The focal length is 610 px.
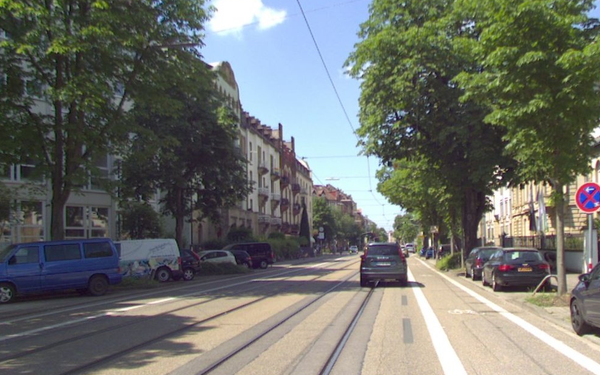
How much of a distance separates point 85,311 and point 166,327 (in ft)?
18.3

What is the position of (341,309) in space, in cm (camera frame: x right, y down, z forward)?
(102, 292, 1470)

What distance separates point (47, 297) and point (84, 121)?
6191mm

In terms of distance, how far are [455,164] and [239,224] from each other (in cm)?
3312

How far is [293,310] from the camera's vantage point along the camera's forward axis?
14580 millimetres

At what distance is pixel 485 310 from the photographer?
14608 mm

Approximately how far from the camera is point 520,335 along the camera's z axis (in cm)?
1002

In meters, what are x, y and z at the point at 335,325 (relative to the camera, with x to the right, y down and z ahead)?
(0.68, 2.58, 11.50)

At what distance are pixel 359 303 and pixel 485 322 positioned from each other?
483 cm

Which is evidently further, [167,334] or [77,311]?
[77,311]

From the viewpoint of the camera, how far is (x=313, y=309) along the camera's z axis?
49.0 feet

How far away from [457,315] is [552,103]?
5204 millimetres

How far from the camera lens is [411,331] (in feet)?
34.0

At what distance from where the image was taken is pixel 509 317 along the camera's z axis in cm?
1296

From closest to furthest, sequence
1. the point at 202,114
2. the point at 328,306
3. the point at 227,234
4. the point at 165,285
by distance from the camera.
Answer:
the point at 328,306, the point at 165,285, the point at 202,114, the point at 227,234

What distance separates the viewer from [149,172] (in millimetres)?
31927

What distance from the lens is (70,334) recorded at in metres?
11.2

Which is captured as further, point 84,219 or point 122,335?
point 84,219

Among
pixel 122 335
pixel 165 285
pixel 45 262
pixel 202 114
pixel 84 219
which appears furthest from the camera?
pixel 84 219

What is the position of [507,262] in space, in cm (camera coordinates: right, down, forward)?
(664, 234, 1915)

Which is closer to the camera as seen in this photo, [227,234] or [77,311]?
[77,311]

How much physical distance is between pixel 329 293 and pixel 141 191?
1483 cm

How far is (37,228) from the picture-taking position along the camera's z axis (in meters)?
33.2
